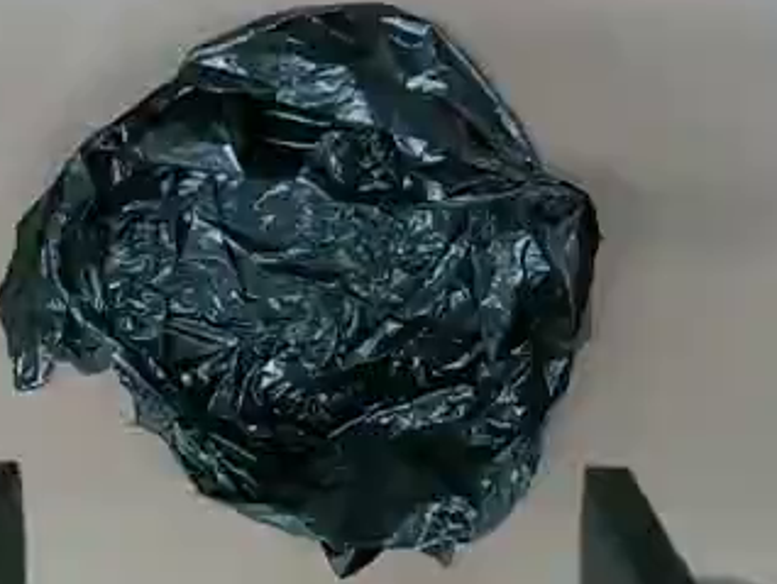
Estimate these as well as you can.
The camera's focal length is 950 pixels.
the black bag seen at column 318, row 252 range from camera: 63 cm
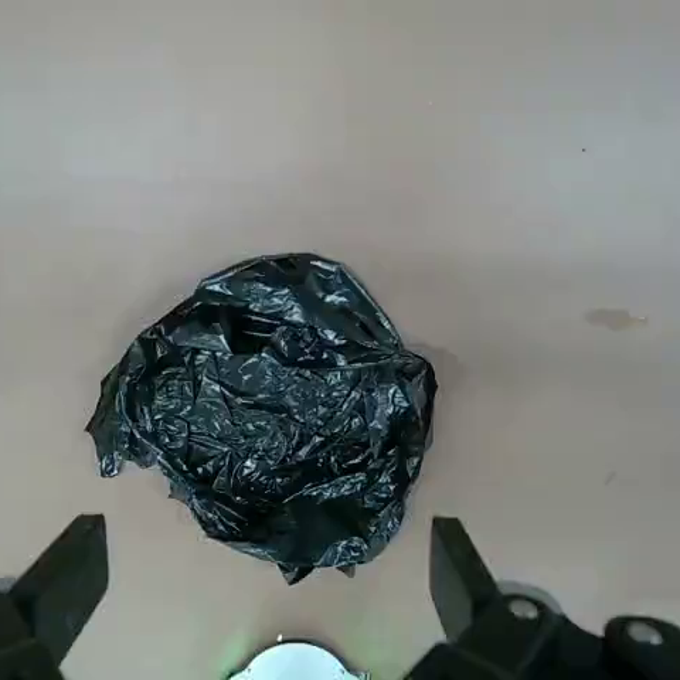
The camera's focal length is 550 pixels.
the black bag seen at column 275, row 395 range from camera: 64 cm
